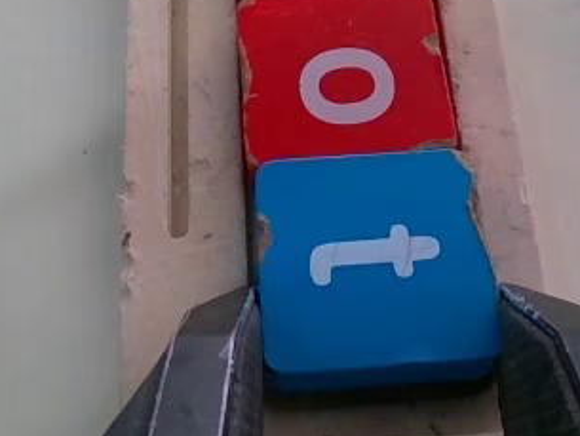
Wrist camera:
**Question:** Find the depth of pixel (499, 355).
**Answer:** 9.0 cm

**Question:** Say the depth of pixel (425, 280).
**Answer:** 9.5 cm

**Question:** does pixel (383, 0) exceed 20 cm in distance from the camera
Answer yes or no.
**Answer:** no

